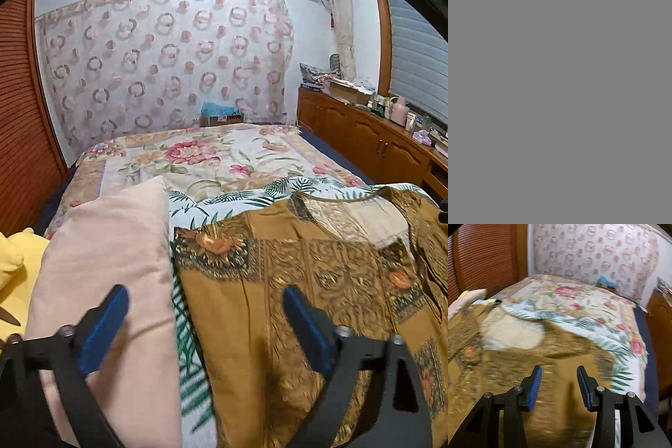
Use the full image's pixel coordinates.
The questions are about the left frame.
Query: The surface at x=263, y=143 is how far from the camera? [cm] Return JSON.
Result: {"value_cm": 108.5}
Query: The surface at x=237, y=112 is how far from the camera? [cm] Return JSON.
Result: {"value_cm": 171.1}
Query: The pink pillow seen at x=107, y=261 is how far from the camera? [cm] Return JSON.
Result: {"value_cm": 14.7}
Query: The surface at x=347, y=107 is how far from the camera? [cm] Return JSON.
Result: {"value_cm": 133.0}
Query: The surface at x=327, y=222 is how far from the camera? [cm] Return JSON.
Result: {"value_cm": 23.1}
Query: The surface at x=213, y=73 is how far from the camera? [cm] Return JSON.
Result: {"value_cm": 154.1}
